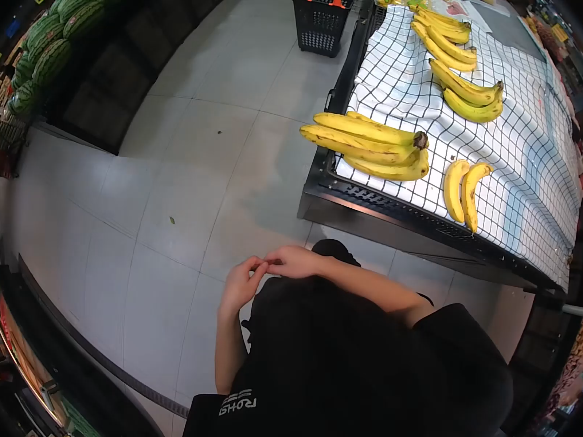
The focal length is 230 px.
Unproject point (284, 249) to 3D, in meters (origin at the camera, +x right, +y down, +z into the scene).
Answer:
(-0.014, 0.062, 0.450)

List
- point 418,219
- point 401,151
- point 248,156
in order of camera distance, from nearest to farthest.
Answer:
1. point 401,151
2. point 418,219
3. point 248,156

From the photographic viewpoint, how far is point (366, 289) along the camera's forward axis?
0.358 metres

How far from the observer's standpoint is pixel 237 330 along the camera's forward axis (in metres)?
0.397

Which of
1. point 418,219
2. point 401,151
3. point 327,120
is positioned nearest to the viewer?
point 401,151

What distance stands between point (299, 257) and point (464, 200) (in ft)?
1.446

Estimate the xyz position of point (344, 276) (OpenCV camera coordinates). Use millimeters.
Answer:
(95, 104, 384)

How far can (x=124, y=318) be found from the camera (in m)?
1.283

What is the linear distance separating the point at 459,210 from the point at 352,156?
0.312 m

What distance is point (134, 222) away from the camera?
4.527ft

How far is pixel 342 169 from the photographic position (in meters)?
0.469

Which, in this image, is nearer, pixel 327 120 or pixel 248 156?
pixel 327 120

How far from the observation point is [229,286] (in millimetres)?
413

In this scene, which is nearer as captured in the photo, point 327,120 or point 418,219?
point 327,120

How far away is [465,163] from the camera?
0.442 meters

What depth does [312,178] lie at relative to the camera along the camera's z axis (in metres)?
0.575

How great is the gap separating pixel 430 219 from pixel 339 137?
0.358 meters

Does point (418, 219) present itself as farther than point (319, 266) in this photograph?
Yes

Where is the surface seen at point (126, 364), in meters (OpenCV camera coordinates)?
(-1.436, 1.263, 1.233)

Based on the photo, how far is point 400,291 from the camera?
342mm

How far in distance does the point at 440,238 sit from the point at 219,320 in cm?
63.5

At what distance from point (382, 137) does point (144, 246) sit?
64.31 inches

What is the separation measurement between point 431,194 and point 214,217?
1.248 meters
